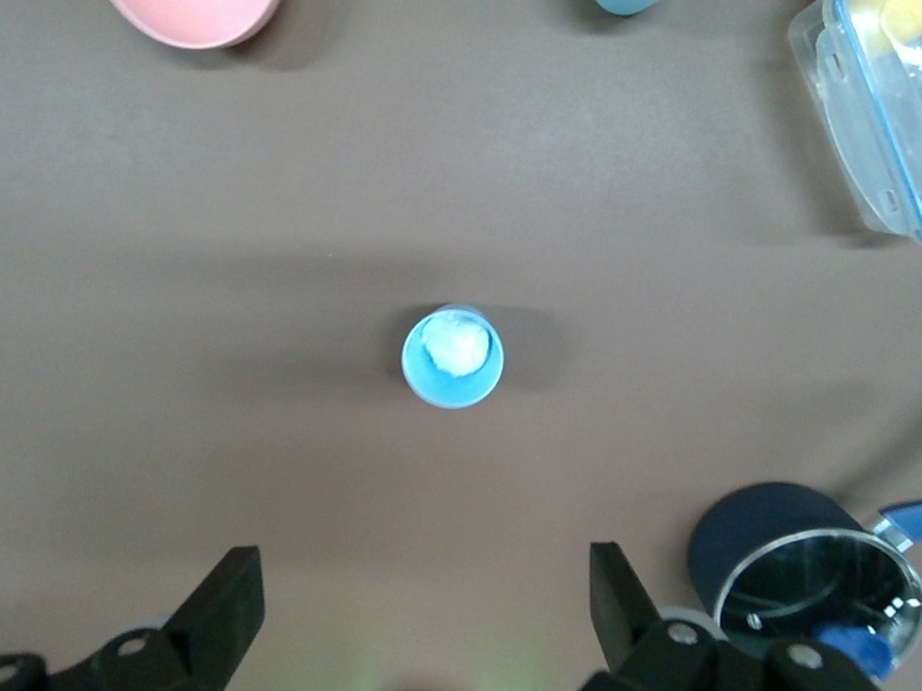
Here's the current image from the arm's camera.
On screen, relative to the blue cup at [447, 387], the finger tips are lower.
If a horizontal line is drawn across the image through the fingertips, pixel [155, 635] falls below it.
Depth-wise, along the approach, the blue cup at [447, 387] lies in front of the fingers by 308 millimetres.
